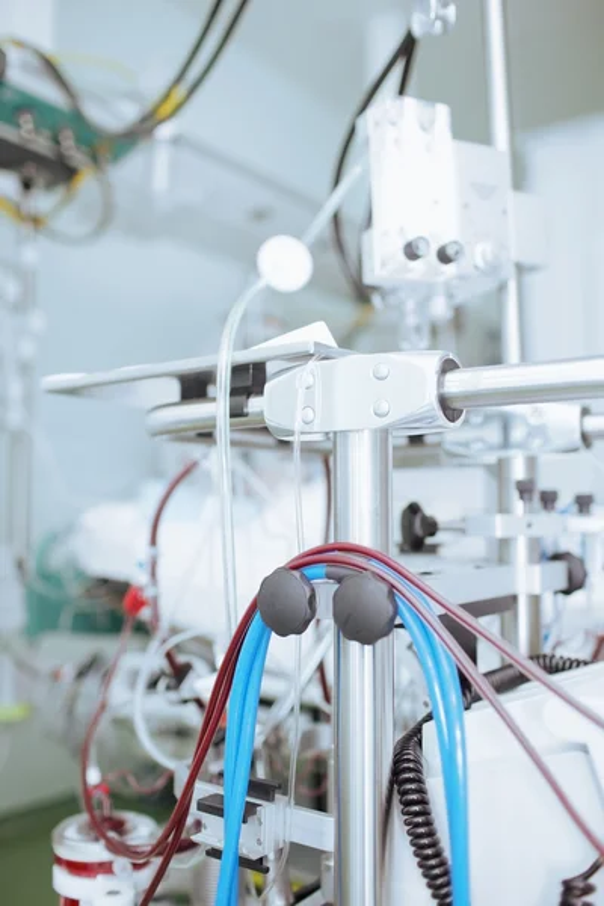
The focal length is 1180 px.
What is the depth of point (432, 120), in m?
1.039
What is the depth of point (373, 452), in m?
0.795
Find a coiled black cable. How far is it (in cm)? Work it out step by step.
Pixel: (419, 787)
Opposite edges: (422, 875), (506, 666)
Apparent size = sqrt((506 - 422)^2 + (875 - 666)^2) = 225 px
True size ≈ 14.5 cm
Depth = focal length * true size / apparent size = 1180 * 14.5 / 225 = 76.0 cm
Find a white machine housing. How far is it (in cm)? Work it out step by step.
Pixel: (441, 206)
Opposite edges: (373, 104), (496, 287)
Apparent size = sqrt((496 - 373)^2 + (287 - 104)^2) = 220 px
True size ≈ 19.2 cm
Depth = focal length * true size / apparent size = 1180 * 19.2 / 220 = 103.0 cm
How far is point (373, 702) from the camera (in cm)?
77.9
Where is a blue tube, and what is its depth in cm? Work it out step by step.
Pixel: (453, 742)
Opposite edges: (402, 576), (468, 902)
Apparent size = sqrt((468 - 402)^2 + (902 - 576)^2) = 333 px
True size ≈ 19.9 cm
Depth = focal length * true size / apparent size = 1180 * 19.9 / 333 = 70.5 cm
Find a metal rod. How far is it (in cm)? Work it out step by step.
Pixel: (361, 675)
Opposite edges: (361, 902), (366, 431)
Apparent size = sqrt((366 - 361)^2 + (902 - 431)^2) = 471 px
True size ≈ 31.0 cm
Depth = focal length * true size / apparent size = 1180 * 31.0 / 471 = 77.7 cm
